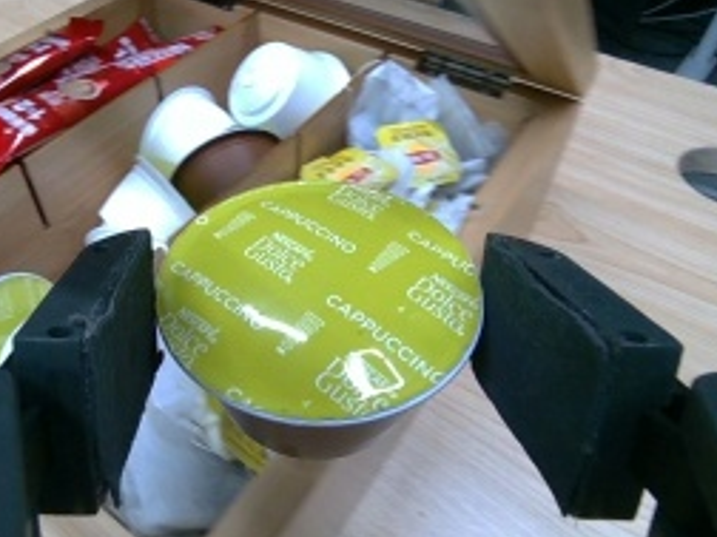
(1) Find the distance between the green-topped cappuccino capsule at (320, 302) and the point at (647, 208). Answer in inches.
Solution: Approx. 11.0 in.
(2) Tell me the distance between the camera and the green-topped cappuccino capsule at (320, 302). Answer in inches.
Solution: Approx. 3.3 in.
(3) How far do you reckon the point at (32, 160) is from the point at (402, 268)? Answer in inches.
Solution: Approx. 6.7 in.
